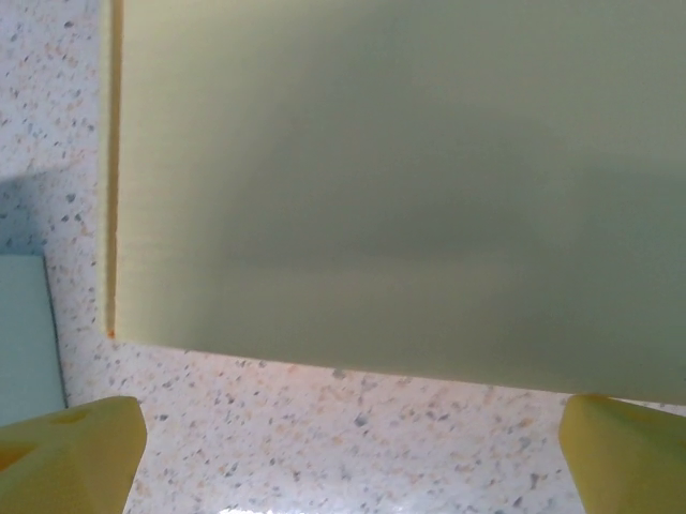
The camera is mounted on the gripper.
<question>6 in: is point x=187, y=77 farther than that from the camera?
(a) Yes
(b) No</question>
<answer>b</answer>
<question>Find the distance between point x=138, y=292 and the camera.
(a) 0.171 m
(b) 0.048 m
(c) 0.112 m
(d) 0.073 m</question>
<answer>c</answer>
